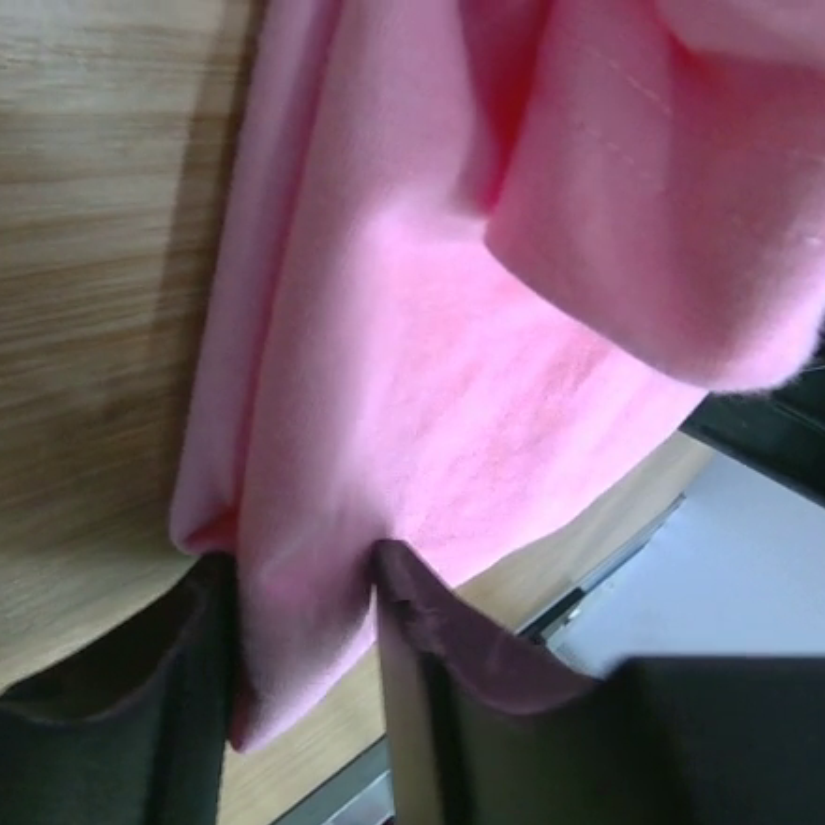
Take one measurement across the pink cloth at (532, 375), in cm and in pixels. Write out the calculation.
Physical span: about 7.6 cm
Edges: (197, 375), (788, 375)
Apparent span = 788 - 197 = 591 px
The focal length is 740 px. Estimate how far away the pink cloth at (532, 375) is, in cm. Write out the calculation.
Distance = focal length * physical span / apparent span = 740 * 7.6 / 591 = 9.5 cm
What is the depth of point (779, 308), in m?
0.08
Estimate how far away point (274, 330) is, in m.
0.10
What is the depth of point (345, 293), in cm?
9.8
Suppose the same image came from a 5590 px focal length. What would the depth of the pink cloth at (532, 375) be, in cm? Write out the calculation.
Distance = focal length * physical span / apparent span = 5590 * 7.6 / 591 = 71.9 cm
